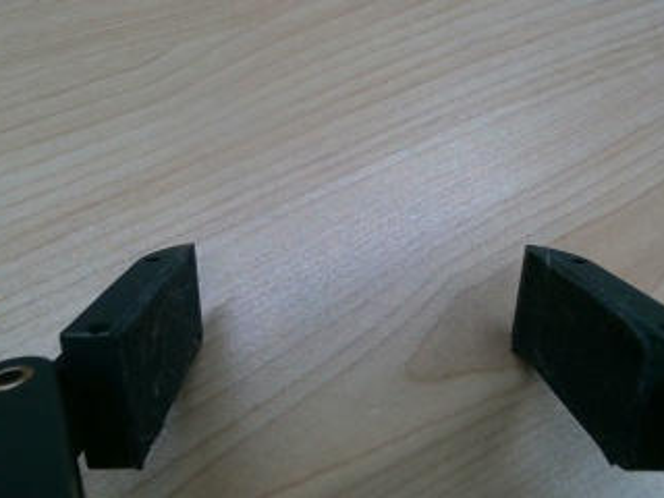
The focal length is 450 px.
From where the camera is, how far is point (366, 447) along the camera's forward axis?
0.094 m

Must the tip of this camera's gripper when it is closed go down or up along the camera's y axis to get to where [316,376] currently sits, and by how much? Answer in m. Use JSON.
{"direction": "down", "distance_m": 0.022}

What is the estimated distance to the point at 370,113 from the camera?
140 millimetres

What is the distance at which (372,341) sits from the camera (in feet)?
0.346

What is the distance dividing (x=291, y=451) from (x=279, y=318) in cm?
2.9

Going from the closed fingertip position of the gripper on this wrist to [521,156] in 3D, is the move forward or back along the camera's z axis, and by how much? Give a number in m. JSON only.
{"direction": "forward", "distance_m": 0.021}

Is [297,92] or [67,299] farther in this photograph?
[297,92]

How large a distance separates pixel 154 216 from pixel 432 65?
0.335ft

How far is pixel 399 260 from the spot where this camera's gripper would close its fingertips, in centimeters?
1.3

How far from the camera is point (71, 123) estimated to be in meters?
0.133

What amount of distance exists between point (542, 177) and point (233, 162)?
0.088 m

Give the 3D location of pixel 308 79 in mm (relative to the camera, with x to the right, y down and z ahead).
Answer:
(-8, -55, 145)

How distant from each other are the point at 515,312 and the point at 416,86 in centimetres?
8.0

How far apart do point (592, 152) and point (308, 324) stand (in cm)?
9.9

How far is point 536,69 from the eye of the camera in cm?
15.2

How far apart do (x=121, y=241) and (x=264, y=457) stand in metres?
0.065

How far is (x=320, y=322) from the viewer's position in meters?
0.107

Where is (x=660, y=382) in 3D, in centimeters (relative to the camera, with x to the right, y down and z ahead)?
(4.5, 1.8, 6.4)

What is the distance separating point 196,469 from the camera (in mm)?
90

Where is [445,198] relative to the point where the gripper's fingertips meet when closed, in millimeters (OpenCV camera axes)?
(26, -21, 13)

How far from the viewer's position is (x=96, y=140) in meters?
0.130

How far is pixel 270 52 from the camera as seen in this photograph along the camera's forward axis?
15.1cm

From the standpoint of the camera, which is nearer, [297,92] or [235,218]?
[235,218]

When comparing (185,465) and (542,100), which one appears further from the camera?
(542,100)

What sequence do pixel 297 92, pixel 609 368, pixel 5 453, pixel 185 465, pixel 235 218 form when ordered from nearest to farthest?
pixel 5 453
pixel 609 368
pixel 185 465
pixel 235 218
pixel 297 92

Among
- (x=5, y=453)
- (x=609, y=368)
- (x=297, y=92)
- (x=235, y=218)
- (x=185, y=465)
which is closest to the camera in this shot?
(x=5, y=453)

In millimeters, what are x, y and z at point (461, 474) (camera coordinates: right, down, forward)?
(26, 46, 93)
